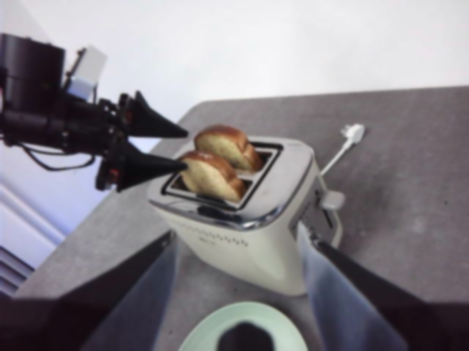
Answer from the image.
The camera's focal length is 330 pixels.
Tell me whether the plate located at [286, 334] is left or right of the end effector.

right

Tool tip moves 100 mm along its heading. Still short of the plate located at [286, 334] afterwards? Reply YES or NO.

YES

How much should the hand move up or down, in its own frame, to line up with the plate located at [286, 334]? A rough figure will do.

down 281 mm

